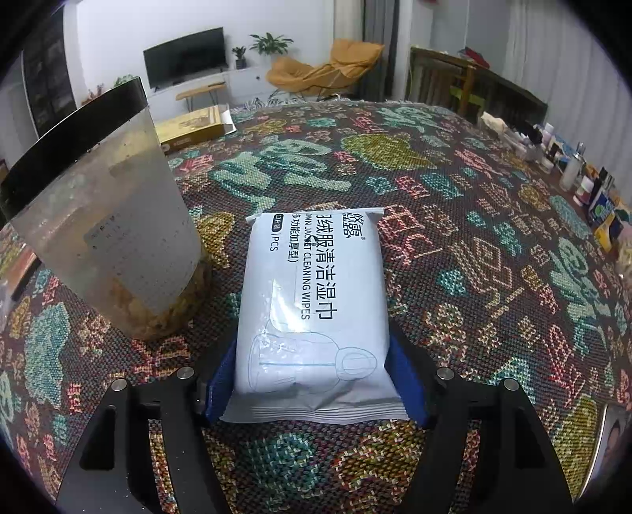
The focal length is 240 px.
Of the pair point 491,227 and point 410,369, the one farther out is point 491,227.
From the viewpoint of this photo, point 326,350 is 8.9 cm away.
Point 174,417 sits 4.9 cm from the camera.
